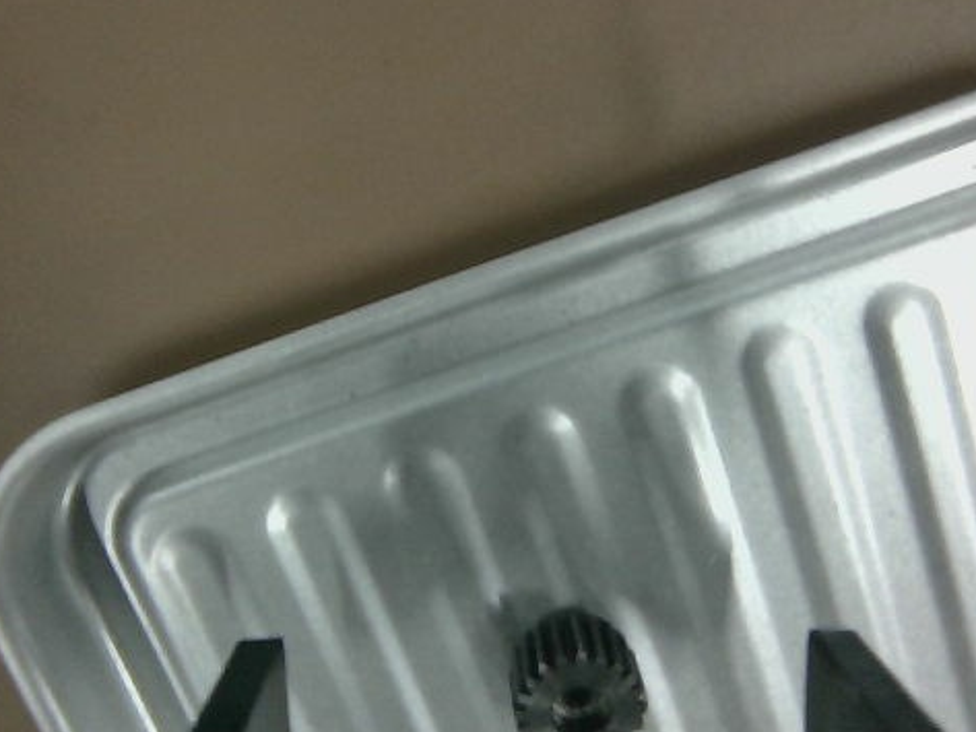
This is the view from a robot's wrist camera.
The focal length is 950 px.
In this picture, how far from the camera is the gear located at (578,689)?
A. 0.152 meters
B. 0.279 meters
A

